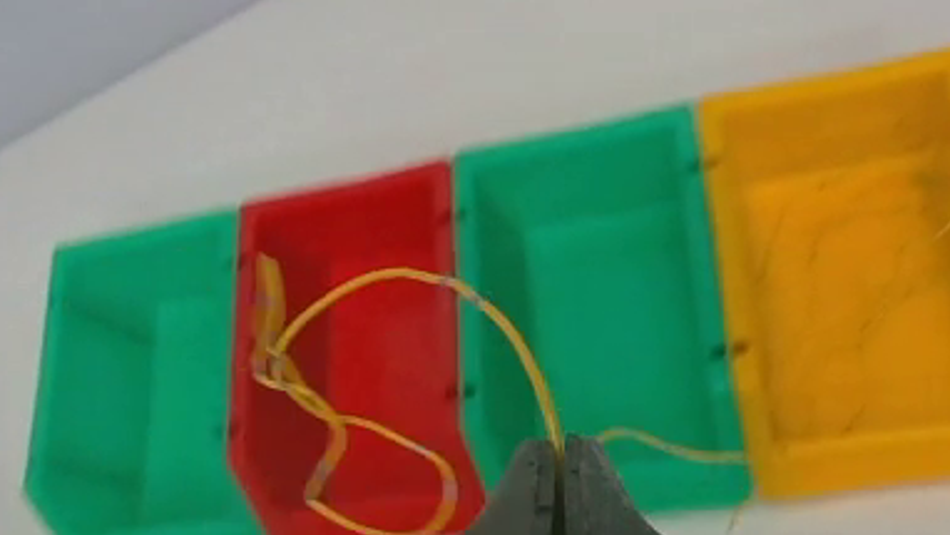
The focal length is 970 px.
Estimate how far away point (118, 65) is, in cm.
66.6
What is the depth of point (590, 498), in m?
0.12
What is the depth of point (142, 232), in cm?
52.2
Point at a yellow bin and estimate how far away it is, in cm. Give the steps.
Location: (881, 317)
Edges: (843, 75), (911, 482)
Size in the image = √((911 − 843)² + (482 − 75)²) = 413 px
Real size ≈ 18.0 cm
Depth = focal length × real size ÷ size in the image = 970 × 18.0 ÷ 413 = 42.3 cm
